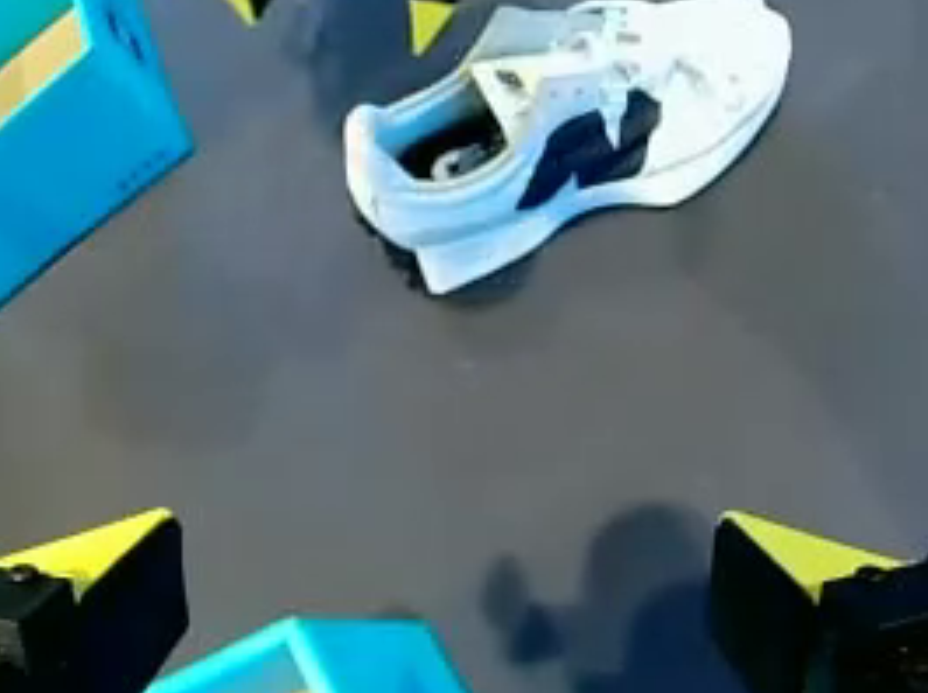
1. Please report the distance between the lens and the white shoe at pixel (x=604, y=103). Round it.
About 39 centimeters.
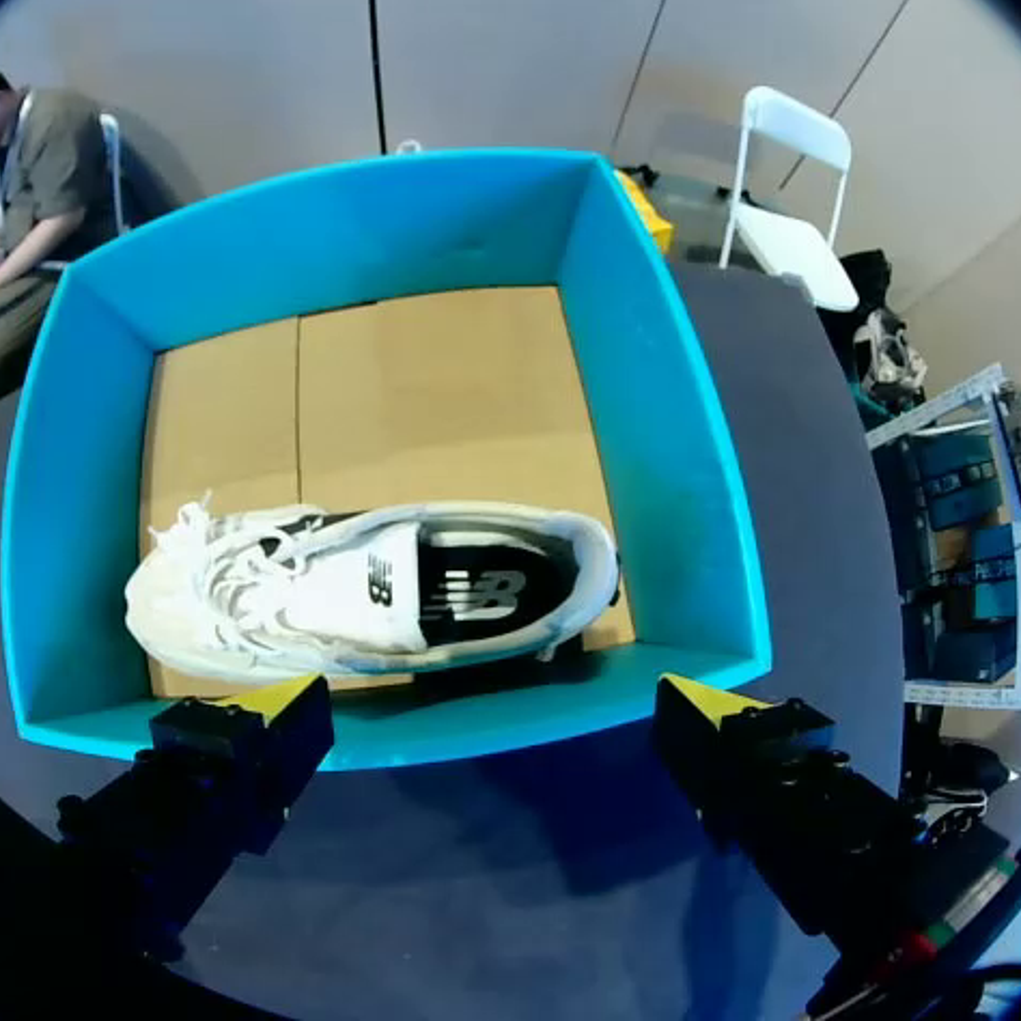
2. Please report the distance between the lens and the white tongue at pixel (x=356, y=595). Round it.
About 18 centimeters.
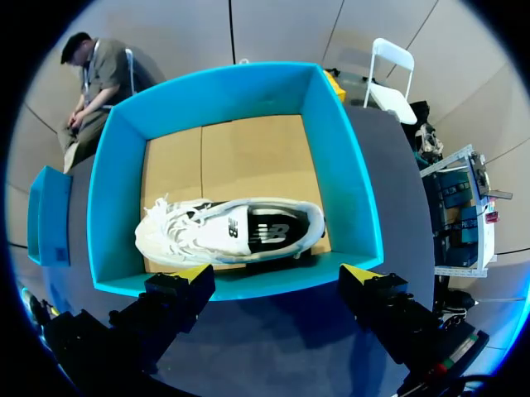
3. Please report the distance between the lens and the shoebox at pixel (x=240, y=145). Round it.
About 31 centimeters.
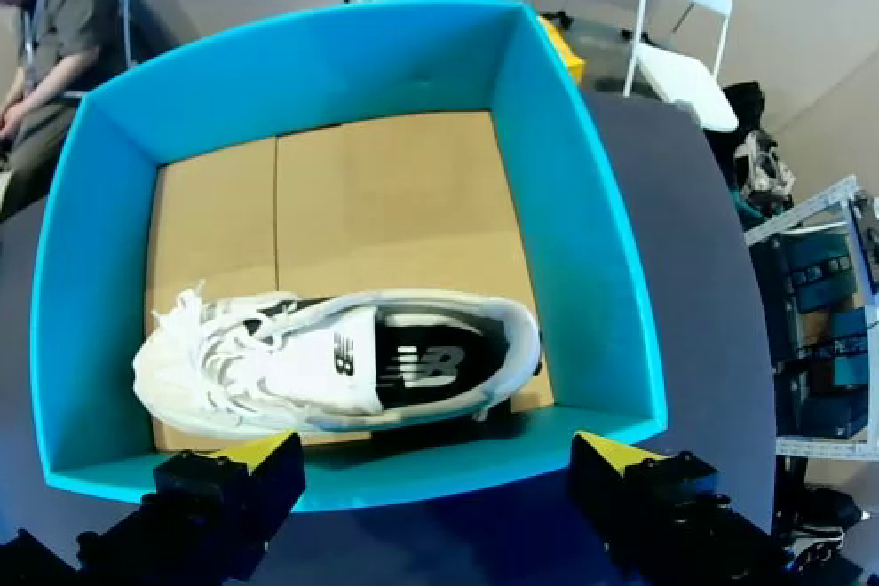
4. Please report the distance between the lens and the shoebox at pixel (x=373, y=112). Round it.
About 32 centimeters.
